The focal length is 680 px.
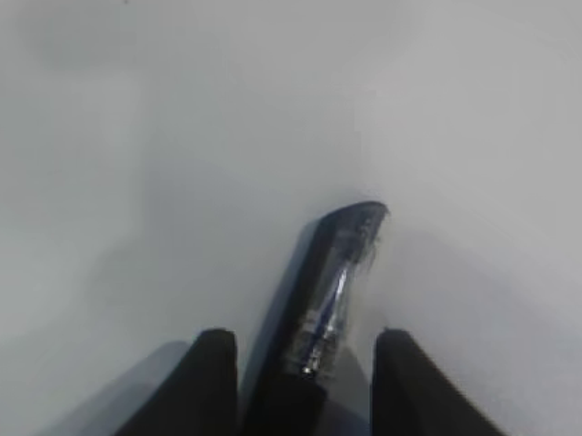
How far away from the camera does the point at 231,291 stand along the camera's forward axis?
13.3 centimetres

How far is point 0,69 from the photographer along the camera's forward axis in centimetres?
14.9

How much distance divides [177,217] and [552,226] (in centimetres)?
7.9

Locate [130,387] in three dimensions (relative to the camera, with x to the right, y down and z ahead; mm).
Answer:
(-29, 31, 125)

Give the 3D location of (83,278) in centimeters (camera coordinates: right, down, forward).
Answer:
(-4.0, 1.2, 13.2)

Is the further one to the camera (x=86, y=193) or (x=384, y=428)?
(x=86, y=193)

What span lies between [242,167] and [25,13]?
0.06 m

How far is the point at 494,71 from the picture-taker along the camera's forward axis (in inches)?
6.24

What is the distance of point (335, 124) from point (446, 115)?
0.083 ft

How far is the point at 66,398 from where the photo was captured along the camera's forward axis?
0.12m

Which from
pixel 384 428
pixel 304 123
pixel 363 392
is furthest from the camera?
pixel 304 123

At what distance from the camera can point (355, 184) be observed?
5.69 inches

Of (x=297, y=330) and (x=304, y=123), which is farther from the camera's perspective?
(x=304, y=123)

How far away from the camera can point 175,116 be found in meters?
0.15

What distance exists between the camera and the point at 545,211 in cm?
14.5

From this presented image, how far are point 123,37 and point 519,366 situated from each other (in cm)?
11.0

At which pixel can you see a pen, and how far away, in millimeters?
(334, 280), 128 millimeters

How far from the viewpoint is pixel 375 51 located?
6.22 inches
